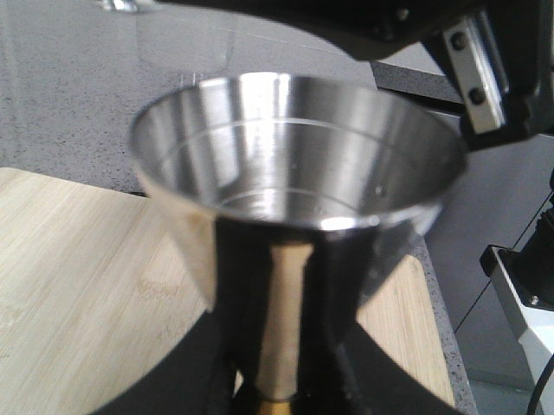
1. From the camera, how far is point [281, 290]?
About 6.3 cm.
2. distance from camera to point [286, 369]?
About 7.5 cm.
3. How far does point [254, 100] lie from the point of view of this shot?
About 11.4 cm.
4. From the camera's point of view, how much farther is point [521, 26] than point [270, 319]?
About 4.0 cm.
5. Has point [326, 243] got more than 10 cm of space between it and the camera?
No.
